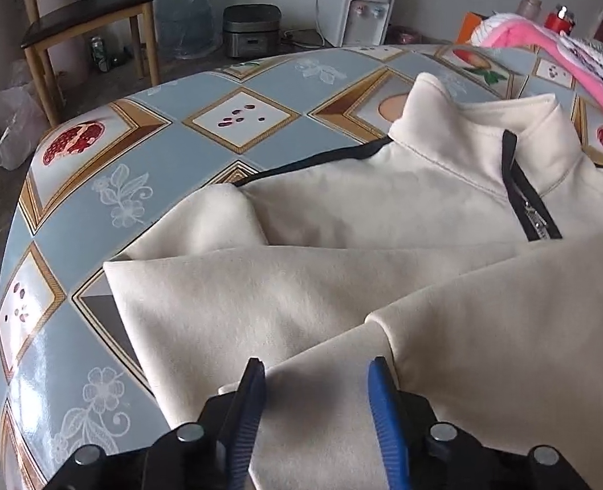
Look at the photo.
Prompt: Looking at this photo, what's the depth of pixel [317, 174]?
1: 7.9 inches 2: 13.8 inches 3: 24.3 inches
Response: 1

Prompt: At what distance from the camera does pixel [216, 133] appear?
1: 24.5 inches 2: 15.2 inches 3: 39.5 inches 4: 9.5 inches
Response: 4

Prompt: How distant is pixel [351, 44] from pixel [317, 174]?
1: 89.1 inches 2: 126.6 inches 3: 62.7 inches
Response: 3

